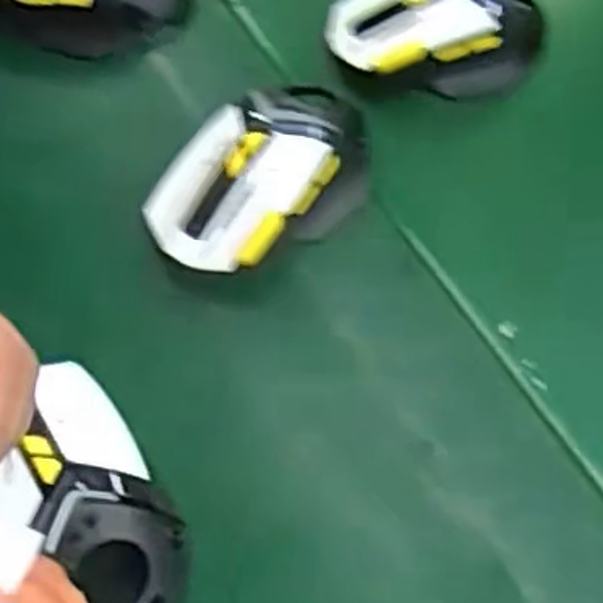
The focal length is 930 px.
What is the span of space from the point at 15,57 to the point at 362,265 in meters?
0.22

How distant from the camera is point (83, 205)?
49.7 centimetres

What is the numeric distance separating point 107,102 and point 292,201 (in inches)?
5.46

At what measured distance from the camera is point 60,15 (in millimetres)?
480

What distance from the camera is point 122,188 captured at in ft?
1.61

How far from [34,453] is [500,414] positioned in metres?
0.19

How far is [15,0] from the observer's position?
0.48m

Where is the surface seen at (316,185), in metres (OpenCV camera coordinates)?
(0.007, -0.052, 0.416)

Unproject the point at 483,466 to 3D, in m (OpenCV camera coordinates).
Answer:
(0.076, 0.068, 0.387)

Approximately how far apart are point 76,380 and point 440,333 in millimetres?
154

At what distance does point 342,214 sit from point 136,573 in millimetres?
181

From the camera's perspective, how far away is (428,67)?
0.46m

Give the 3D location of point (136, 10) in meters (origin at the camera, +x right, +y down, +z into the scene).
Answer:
(-0.084, -0.151, 0.482)

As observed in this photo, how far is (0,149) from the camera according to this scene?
490 millimetres

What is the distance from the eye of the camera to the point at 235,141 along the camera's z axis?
16.50 inches

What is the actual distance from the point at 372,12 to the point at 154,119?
12.7 centimetres

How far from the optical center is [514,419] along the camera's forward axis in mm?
395

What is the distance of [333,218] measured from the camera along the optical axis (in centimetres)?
43.3
